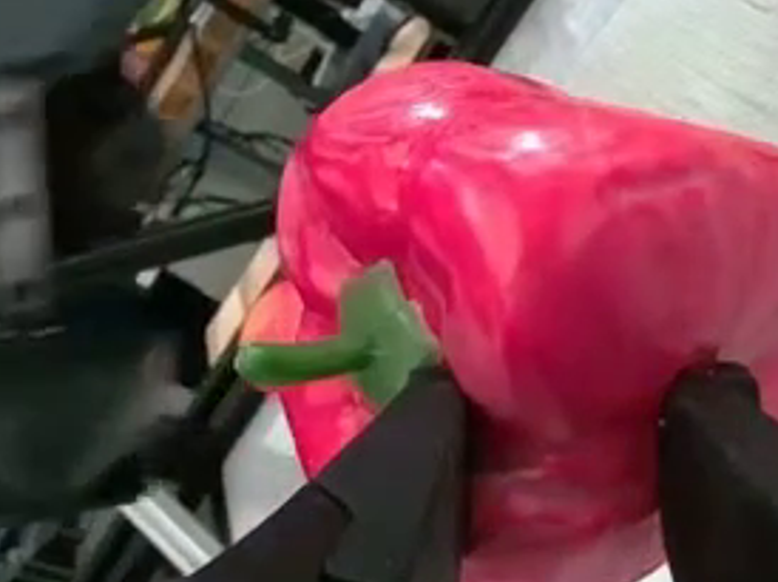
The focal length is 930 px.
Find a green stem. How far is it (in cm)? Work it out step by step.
Location: (276, 364)
Endpoints: (236, 368), (372, 355)
Span in pixels = √((372 - 236)² + (368 - 355)²) = 137 px
True span ≈ 1.7 cm
Distance = focal length × true span / span in pixels = 930 × 1.7 / 137 = 11.5 cm
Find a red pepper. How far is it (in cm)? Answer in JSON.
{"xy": [617, 242], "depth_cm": 9.4}
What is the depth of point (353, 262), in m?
0.118
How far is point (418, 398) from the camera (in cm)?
9.5
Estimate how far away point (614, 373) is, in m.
0.098
